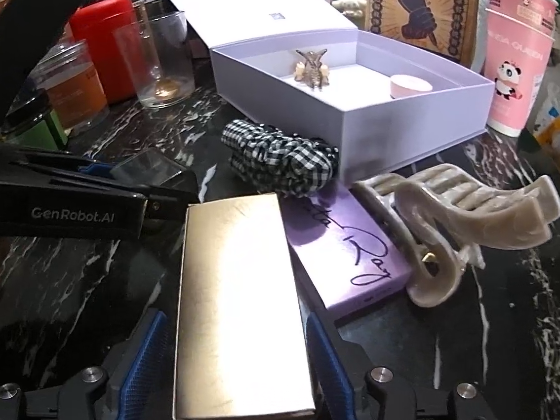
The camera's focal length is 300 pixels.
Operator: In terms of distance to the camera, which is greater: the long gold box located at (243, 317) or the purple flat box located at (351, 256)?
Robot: the purple flat box
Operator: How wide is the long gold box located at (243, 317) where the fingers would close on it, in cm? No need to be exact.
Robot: approximately 4 cm
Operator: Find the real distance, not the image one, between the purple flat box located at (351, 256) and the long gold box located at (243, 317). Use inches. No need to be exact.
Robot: approximately 3 in
